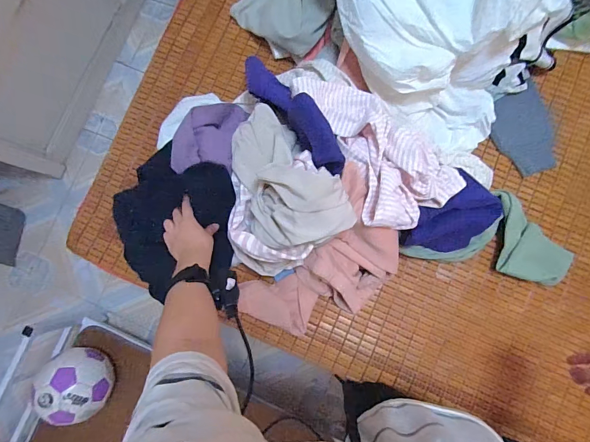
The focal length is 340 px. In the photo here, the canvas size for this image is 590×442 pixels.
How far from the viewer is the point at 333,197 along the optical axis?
526mm

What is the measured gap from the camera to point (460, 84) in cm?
73.3

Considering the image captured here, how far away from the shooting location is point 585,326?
72.6 centimetres

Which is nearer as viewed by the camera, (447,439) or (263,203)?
(447,439)

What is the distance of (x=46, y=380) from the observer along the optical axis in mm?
939

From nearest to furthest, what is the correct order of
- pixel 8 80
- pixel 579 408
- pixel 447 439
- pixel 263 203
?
pixel 447 439
pixel 263 203
pixel 579 408
pixel 8 80

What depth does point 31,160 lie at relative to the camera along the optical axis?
1.295 m

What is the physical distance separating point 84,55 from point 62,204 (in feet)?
1.927

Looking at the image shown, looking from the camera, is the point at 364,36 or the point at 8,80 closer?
the point at 364,36

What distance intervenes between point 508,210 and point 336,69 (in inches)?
18.48

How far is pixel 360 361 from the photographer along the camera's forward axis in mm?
741

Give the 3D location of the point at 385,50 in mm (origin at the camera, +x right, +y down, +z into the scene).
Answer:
(170, -321, 648)

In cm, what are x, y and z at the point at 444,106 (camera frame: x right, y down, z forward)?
(30.9, -23.8, 71.3)

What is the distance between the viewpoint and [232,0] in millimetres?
881

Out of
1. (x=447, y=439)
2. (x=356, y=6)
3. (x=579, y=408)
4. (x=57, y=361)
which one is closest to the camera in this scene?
(x=447, y=439)

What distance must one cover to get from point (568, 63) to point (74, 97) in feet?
5.204

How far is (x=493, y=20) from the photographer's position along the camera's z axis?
566 mm

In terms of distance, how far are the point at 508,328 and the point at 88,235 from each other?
37.97 inches

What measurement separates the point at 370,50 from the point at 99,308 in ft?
4.203

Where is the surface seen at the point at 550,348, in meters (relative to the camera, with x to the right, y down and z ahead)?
(0.534, 0.267, 0.722)

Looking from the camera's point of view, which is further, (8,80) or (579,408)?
(8,80)

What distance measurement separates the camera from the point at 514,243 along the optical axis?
73.1cm

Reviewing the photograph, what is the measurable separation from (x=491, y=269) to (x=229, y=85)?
736 mm
